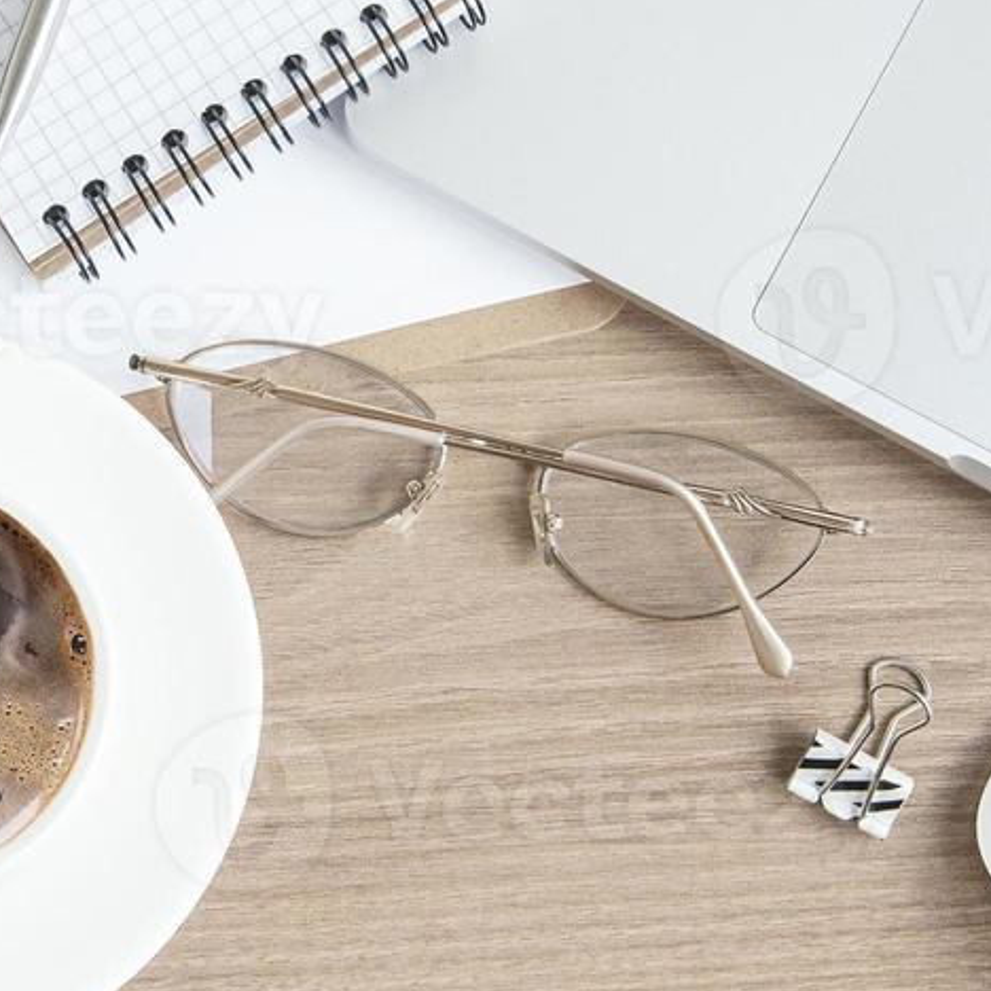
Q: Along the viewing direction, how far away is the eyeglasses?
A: approx. 482 mm
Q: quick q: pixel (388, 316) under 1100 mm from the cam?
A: yes
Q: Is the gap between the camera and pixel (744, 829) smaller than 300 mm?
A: no
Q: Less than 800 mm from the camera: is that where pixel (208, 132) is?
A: yes
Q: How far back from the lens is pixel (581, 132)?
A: approx. 473 mm
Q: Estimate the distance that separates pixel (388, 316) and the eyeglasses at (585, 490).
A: approx. 49 mm
